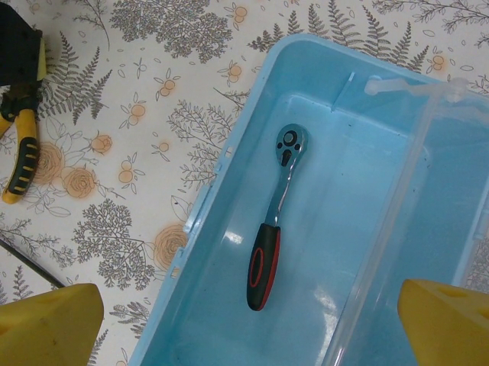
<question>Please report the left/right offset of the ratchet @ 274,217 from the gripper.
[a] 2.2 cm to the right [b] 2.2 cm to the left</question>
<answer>[a] 2.2 cm to the right</answer>
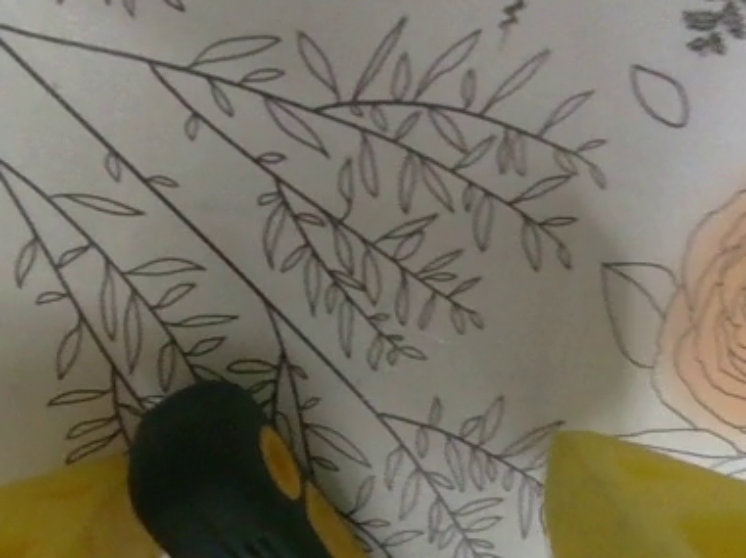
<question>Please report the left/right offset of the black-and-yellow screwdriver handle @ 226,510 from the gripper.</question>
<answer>1.3 cm to the left</answer>
